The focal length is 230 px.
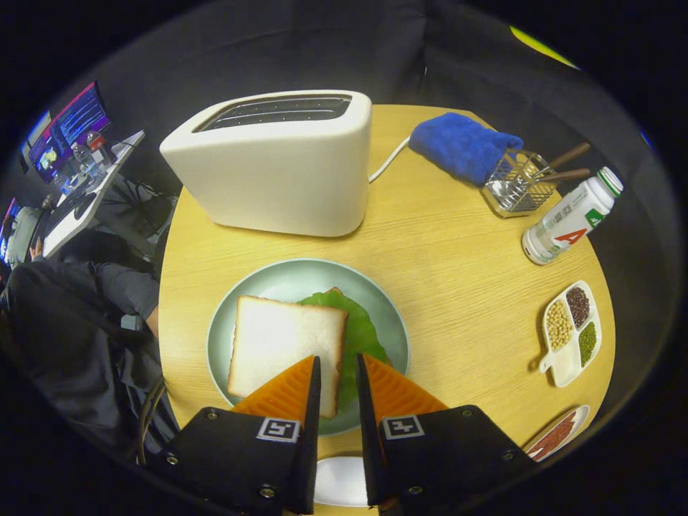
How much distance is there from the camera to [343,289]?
273mm

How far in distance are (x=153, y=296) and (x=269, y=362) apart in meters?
0.269

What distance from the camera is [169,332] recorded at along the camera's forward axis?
0.253 meters

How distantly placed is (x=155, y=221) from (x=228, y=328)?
5.378ft

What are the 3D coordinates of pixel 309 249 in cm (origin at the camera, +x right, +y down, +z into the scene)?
(-4.8, -1.4, 32.1)

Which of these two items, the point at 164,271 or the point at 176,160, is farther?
the point at 164,271

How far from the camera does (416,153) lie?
433 millimetres

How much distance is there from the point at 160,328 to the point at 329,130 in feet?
1.178

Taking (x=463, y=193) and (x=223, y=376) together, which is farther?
(x=463, y=193)

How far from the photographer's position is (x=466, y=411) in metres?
0.061

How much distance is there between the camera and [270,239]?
12.85 inches

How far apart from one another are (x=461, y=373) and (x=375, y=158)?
1.436 feet

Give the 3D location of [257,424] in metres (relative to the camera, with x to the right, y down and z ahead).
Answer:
(-0.030, 0.068, 0.059)

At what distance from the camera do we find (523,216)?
0.367 m

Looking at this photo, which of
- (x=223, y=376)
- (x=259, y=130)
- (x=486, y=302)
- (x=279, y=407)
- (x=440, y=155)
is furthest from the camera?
(x=440, y=155)

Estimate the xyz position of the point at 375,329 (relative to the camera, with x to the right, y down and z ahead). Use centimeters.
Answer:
(3.6, 9.0, 24.9)

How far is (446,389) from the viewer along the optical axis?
231 mm

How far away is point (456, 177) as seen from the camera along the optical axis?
1.320 ft

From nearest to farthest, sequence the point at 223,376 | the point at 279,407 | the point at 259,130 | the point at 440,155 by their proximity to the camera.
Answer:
the point at 279,407 → the point at 259,130 → the point at 223,376 → the point at 440,155

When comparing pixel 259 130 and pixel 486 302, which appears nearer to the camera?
pixel 259 130

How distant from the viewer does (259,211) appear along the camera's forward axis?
261 mm

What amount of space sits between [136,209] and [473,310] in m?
1.856

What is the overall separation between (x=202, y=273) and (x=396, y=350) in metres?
0.287
